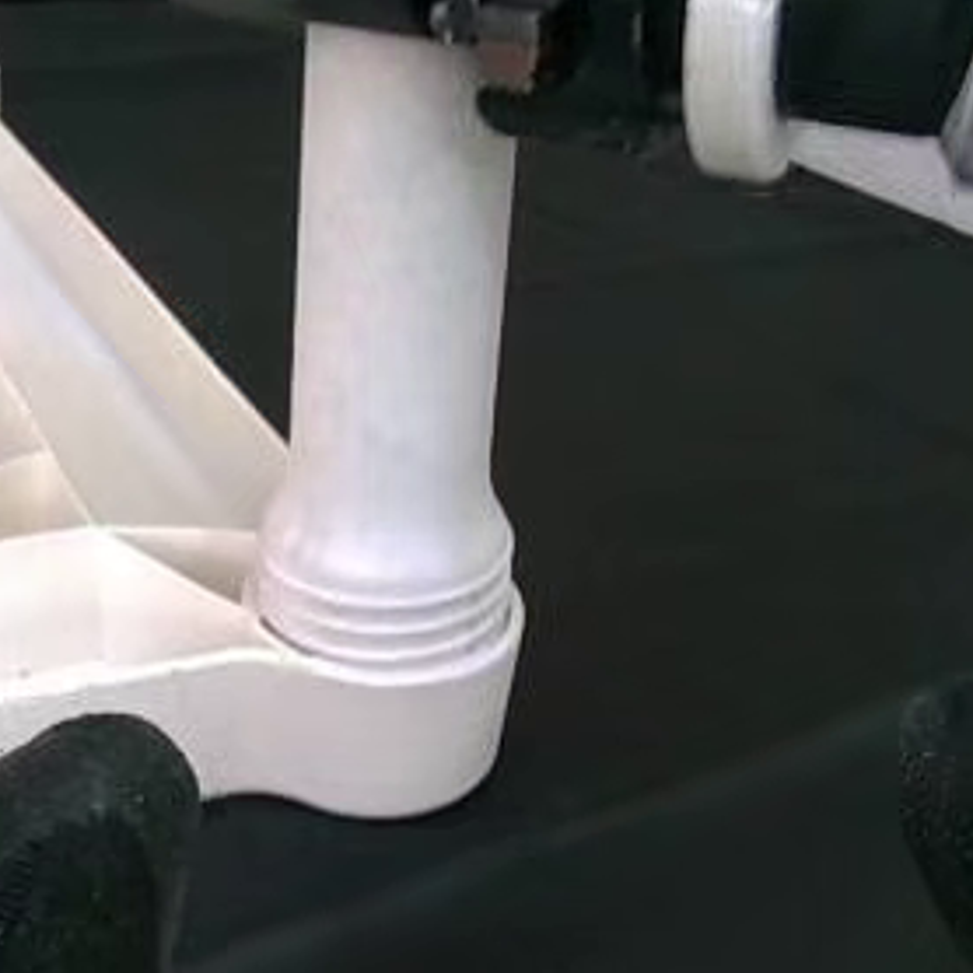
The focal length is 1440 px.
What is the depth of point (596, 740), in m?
0.30
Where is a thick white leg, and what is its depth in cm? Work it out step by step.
Position in the image: (386, 568)
Opposite edges: (385, 40), (385, 670)
Span in pixels = 670 - 40 = 630 px
Actual span: about 10.2 cm
Depth = focal length * actual span / span in pixels = 1440 * 10.2 / 630 = 23.3 cm
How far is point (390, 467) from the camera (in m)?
0.25
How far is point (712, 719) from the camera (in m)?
0.31
